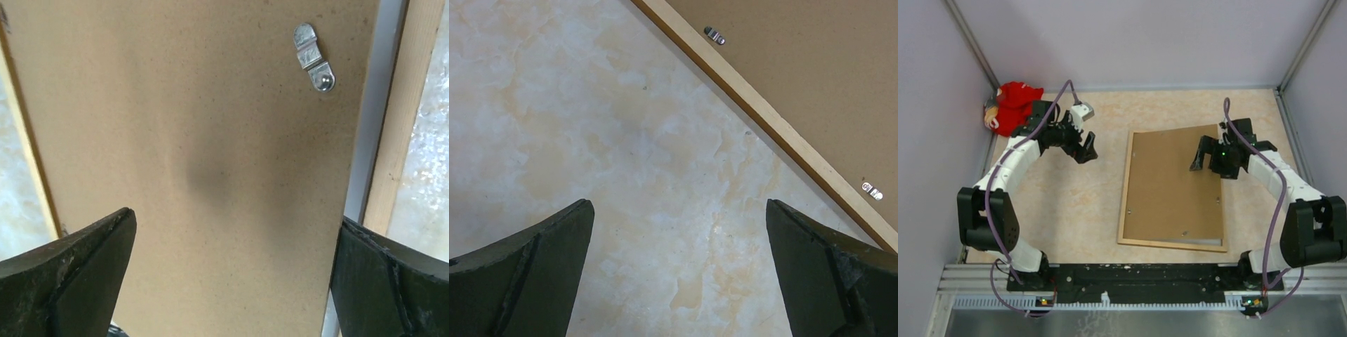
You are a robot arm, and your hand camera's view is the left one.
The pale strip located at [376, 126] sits 182 millimetres from the camera.
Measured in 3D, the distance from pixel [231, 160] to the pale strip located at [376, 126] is 97 millimetres.
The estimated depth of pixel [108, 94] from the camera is 205 millimetres.
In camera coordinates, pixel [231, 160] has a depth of 149 millimetres.
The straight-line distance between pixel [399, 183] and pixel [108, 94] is 199 millimetres.
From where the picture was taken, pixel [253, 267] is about 163 millimetres away.
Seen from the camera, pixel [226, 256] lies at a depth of 174 millimetres.
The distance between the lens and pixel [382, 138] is 184 millimetres.
